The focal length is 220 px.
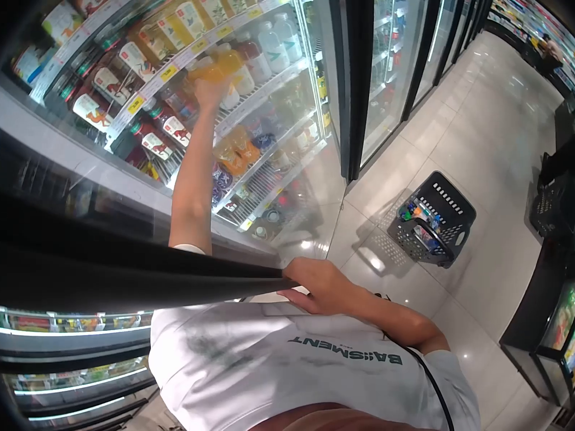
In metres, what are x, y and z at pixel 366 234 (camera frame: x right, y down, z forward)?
(0.580, 0.141, 1.546)

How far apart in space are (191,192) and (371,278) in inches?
57.22

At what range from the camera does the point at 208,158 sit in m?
0.42

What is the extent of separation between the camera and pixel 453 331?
1167 mm

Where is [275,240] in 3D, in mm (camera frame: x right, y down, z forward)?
(-72, 146, 1281)

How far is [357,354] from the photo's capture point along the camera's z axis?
24.9cm

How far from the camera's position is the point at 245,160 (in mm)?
840

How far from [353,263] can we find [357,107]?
45.19 inches

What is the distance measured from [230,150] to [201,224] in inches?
17.50

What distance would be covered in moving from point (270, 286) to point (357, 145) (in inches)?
32.68

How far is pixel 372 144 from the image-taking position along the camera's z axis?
133.7cm

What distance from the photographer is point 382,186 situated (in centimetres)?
160.4

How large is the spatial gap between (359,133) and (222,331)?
0.87 m

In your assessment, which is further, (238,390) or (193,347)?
(193,347)

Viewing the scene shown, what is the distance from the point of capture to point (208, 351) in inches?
7.66

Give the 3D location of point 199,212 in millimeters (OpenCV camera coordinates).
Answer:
(-154, -5, 365)

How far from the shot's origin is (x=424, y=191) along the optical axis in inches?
51.96

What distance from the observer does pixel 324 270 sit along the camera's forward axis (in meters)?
0.33

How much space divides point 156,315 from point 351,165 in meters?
1.09
